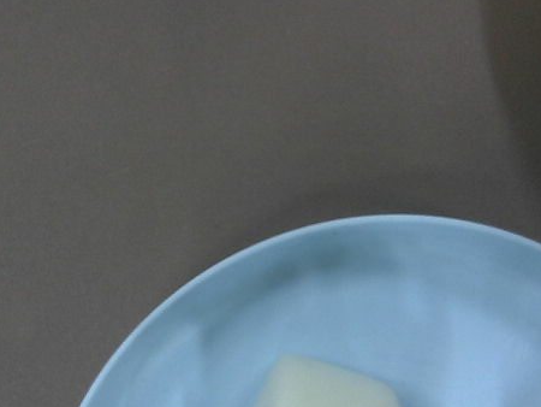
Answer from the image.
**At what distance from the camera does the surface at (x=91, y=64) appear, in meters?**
0.162 m.

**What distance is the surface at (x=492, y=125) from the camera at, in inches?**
6.5 in.

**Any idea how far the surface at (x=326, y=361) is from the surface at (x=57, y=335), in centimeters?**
7.9 cm.

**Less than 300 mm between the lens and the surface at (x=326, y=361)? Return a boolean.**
True

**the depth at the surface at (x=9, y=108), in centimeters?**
16.1 cm.

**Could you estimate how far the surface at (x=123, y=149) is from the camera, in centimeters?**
16.2 cm.

